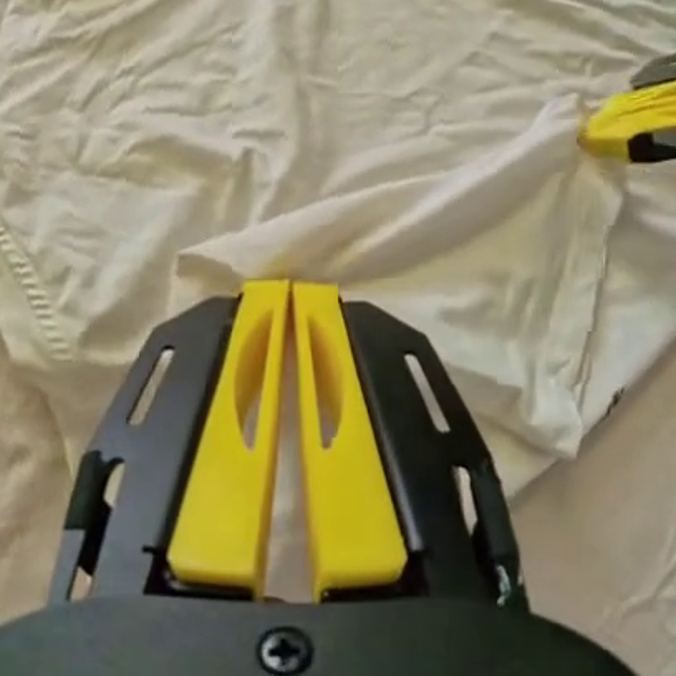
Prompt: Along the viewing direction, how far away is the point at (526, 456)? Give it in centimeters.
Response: 18.7cm

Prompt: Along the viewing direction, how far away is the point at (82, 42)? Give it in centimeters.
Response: 17.0cm

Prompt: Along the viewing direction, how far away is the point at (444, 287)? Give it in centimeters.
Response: 19.5cm

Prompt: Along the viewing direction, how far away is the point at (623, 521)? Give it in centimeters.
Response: 19.8cm

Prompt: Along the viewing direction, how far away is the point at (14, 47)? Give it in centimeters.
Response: 15.8cm

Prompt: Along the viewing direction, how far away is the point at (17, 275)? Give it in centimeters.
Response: 13.5cm

